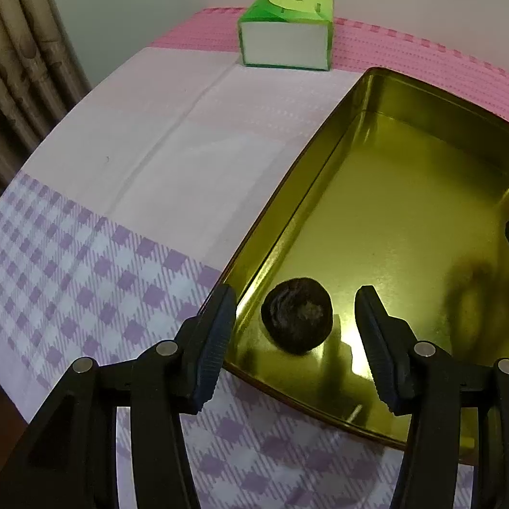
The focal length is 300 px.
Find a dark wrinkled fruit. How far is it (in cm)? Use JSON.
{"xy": [296, 315], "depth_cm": 13.6}
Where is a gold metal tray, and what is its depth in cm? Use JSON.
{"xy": [389, 119], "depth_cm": 24.8}
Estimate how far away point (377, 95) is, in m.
0.232
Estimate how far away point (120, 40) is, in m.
0.544
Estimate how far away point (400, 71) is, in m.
0.302
